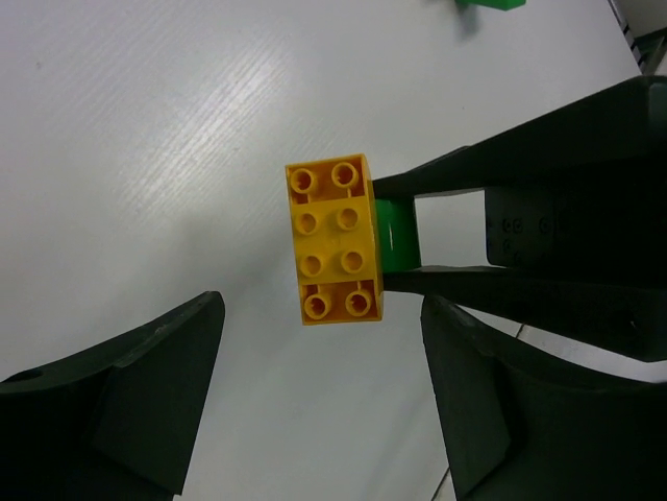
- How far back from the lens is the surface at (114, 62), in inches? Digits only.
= 10.8
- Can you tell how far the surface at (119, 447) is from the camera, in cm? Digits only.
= 8.1
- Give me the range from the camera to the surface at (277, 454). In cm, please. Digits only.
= 34.8
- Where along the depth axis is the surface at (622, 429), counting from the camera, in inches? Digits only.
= 1.9
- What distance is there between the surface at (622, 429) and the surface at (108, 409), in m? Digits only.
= 0.084
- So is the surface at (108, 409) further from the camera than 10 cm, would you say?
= No
